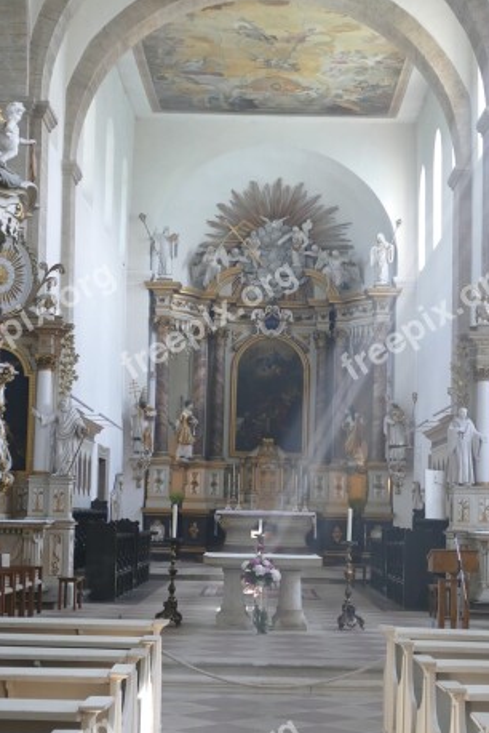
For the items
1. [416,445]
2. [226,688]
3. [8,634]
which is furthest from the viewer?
[416,445]

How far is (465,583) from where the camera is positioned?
11.7m

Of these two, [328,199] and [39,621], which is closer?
[39,621]

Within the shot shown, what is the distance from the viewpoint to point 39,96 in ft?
52.6

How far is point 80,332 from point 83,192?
2.31m

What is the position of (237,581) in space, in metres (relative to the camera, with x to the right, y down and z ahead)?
(-0.07, 2.21, 13.11)

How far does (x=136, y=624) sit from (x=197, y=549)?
19.1 m

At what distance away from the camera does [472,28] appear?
16.4 m

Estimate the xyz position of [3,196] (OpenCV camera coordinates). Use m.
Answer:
(-1.50, -1.06, 7.93)

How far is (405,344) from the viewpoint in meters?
26.1

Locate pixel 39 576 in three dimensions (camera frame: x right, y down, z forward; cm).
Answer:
(-227, 232, 1409)

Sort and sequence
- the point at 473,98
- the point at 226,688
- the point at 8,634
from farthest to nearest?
the point at 473,98 → the point at 226,688 → the point at 8,634

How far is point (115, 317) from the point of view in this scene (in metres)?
25.1

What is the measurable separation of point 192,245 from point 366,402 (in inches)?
207

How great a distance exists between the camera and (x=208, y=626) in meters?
13.1

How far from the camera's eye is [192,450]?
2712 cm

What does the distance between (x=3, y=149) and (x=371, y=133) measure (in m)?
18.9

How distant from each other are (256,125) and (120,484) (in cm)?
802

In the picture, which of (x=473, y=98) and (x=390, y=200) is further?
(x=390, y=200)

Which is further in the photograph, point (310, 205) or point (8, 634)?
point (310, 205)

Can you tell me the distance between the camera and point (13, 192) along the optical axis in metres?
8.00

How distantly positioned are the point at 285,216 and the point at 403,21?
9149mm

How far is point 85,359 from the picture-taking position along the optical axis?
821 inches
